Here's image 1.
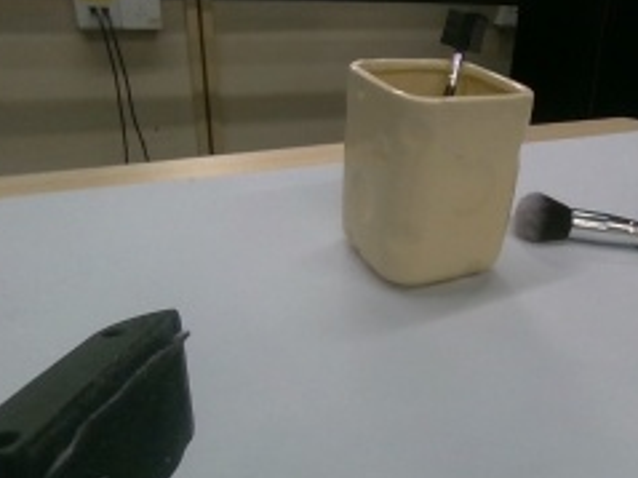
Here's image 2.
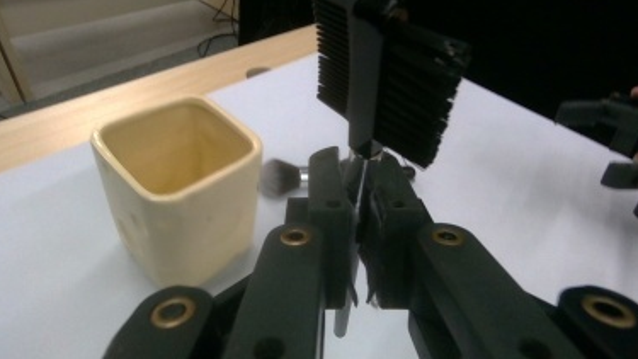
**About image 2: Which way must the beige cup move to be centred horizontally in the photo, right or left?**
right

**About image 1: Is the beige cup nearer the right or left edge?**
right

